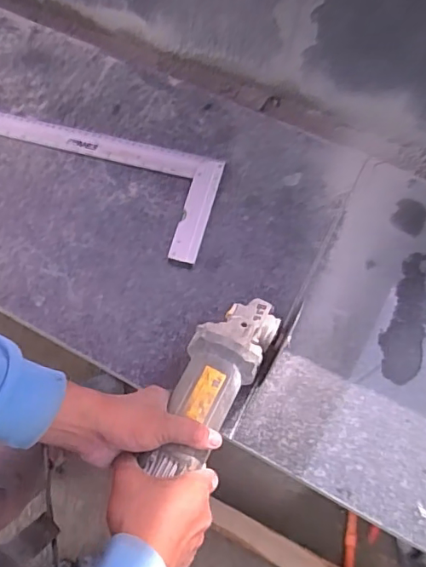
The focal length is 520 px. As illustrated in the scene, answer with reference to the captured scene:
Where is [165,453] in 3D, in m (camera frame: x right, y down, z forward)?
(-0.047, 0.158, 0.477)

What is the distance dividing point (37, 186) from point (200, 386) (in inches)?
14.29

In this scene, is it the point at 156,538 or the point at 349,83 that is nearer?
the point at 156,538

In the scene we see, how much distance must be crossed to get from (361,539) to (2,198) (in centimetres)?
112.1

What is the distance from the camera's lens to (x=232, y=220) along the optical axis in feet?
2.234

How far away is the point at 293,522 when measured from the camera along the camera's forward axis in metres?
1.254

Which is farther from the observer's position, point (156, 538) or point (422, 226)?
point (422, 226)

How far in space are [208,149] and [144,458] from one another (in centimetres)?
43.5

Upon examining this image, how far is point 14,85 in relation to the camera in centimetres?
74.9

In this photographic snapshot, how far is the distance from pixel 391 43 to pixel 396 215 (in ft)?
0.713

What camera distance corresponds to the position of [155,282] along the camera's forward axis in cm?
63.4

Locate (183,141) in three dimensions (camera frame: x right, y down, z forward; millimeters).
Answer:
(-47, -200, 732)

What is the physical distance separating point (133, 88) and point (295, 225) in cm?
31.5

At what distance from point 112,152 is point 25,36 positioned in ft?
0.938

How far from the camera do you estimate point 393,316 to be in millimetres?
645

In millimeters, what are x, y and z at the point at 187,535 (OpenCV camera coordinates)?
(-24, 210, 430)

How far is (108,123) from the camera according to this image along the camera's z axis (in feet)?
2.413

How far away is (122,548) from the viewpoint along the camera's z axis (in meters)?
0.382

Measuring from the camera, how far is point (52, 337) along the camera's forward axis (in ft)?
1.960

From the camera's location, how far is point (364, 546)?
4.109 feet
